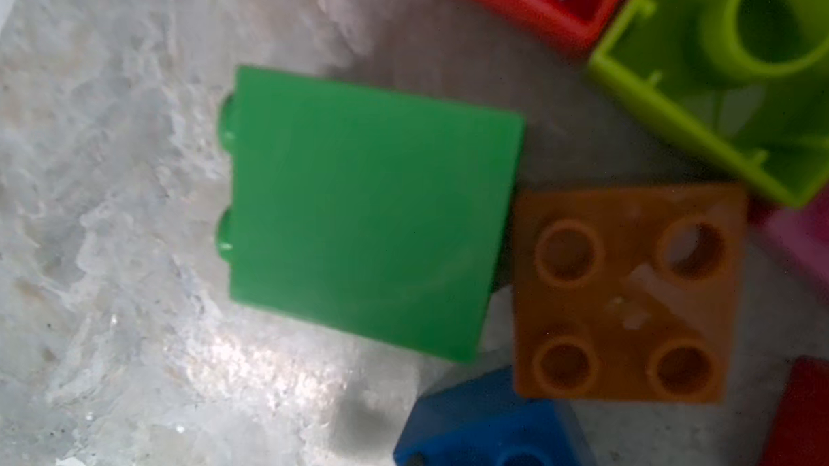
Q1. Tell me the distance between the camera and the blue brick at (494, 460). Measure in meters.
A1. 0.080 m

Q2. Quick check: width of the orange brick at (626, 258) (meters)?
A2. 0.031 m

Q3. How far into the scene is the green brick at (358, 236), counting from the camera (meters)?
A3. 0.064 m

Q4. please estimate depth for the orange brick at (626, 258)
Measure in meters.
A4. 0.066 m

